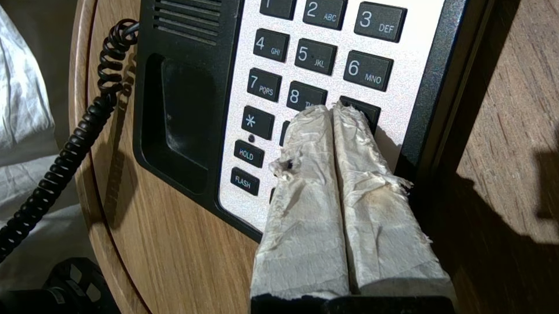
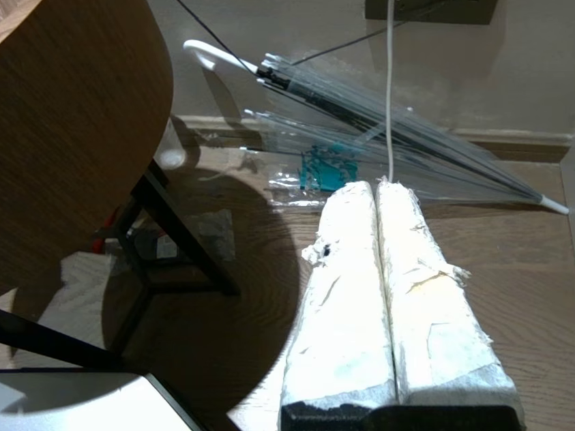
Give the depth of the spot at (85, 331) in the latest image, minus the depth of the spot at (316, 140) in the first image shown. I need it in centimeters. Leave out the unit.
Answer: 66.7
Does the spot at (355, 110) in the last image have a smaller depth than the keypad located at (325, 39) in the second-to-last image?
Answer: no
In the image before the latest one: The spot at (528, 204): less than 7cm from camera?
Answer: no
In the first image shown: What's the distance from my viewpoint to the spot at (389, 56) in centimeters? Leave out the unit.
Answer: 10.7
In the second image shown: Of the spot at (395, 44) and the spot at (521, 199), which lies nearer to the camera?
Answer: spot at (395, 44)
